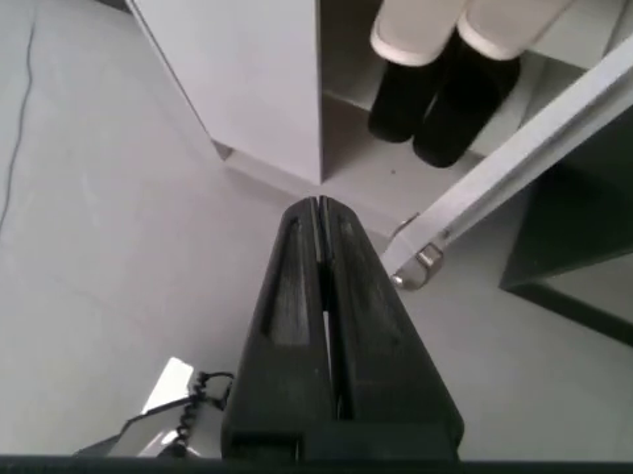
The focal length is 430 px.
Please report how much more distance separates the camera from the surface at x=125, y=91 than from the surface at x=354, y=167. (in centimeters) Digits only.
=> 17.8
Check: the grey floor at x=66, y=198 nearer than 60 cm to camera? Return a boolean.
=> False
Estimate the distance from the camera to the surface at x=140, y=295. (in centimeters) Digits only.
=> 106.8
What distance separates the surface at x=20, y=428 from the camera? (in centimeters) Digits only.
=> 102.3
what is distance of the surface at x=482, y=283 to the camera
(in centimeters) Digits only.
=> 98.3
